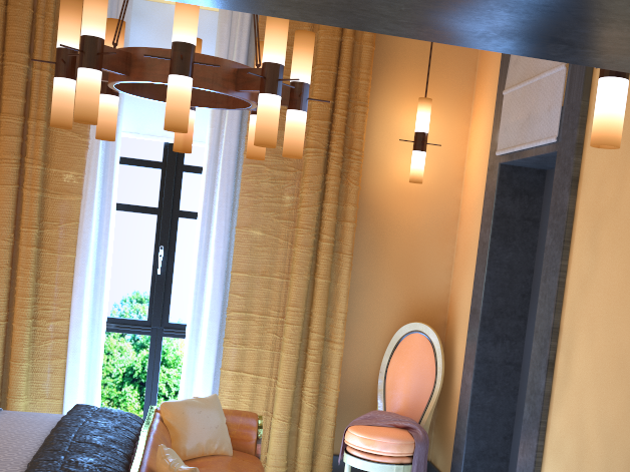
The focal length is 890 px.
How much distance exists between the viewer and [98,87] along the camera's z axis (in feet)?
11.3

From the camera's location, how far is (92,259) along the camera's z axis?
218 inches

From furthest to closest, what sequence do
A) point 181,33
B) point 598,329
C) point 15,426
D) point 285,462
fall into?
point 285,462, point 15,426, point 598,329, point 181,33

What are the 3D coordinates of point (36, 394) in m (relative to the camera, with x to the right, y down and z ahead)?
(-1.70, 0.97, 5.47)

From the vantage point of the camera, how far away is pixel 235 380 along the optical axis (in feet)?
18.4

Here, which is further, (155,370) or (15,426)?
(155,370)

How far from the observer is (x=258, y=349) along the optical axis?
5.63 metres

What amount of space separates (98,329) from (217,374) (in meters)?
0.78

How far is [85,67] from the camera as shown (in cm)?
341

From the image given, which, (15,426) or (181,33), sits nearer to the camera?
(181,33)

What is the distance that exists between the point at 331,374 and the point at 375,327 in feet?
1.52

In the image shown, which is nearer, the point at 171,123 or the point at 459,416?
the point at 171,123

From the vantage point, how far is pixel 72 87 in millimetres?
3753

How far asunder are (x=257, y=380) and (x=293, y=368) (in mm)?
256

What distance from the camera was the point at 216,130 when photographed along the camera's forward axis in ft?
18.5

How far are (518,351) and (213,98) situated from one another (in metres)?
2.34

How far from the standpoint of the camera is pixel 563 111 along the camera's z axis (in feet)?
13.9

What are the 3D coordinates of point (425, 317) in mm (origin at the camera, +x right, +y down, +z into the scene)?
(742, 543, 5906)

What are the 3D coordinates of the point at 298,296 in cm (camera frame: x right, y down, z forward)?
(-10, 38, 557)

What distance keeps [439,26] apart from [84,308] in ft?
13.1

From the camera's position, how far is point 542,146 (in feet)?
14.7

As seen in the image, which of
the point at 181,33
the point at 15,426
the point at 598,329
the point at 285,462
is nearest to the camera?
the point at 181,33

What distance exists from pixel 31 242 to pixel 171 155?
1.07 m
